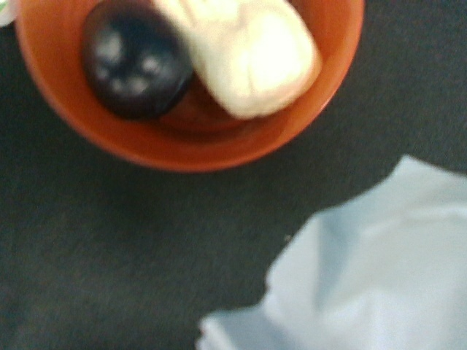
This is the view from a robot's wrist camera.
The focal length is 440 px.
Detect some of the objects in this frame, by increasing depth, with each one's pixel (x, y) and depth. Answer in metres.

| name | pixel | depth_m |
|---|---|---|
| dark purple plum | [135, 63] | 0.161 |
| pale yellow food item | [255, 57] | 0.167 |
| orange bowl | [197, 135] | 0.197 |

